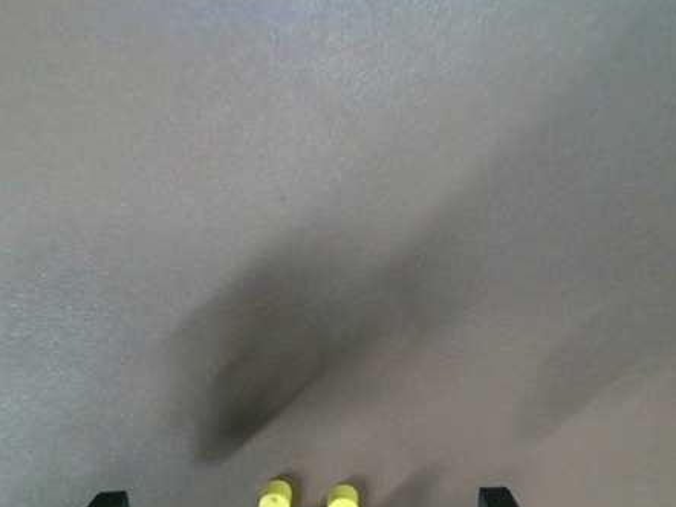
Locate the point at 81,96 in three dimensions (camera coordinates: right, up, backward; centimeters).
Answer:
(-6.7, 4.1, -15.7)

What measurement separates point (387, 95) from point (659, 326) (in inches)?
4.14

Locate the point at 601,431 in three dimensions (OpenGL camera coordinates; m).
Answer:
(0.081, -0.055, -0.177)

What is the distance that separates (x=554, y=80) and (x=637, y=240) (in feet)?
0.17

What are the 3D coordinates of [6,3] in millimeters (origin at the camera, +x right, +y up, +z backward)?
(-84, 63, -153)

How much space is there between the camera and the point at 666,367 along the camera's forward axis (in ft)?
0.57

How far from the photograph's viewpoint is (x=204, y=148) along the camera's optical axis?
0.16 metres

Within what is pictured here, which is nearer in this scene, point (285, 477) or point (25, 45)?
point (25, 45)

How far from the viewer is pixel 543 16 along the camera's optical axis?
6.26 inches

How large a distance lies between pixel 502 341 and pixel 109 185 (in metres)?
0.12

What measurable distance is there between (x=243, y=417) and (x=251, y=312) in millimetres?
32

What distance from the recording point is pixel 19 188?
15.9 centimetres

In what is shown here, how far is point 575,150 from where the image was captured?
0.17 meters

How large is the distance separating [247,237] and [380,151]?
0.04 m

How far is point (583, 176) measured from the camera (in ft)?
0.54

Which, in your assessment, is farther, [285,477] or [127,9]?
[285,477]

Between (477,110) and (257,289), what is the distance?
78 mm

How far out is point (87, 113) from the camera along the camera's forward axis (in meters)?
0.16

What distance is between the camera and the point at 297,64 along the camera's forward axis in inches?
6.22

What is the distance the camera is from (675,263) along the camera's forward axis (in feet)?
0.56
